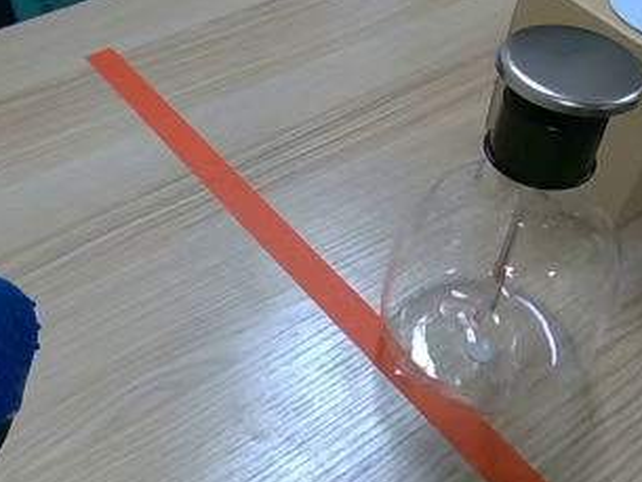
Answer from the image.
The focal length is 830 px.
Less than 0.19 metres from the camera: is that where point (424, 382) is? No.
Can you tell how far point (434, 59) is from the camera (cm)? 53.9 centimetres.
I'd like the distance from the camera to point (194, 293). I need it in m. 0.397 metres.
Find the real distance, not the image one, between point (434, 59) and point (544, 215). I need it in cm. 25.9 centimetres.
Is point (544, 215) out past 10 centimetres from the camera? Yes.
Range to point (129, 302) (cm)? 39.3 centimetres.
